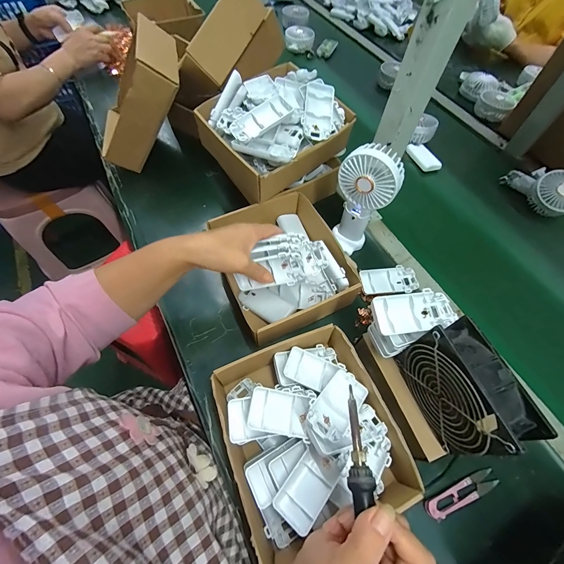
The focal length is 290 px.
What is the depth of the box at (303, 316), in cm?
46.9
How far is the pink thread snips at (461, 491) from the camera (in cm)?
35.5
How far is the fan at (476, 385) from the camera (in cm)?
30.7
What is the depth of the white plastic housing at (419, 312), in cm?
33.9
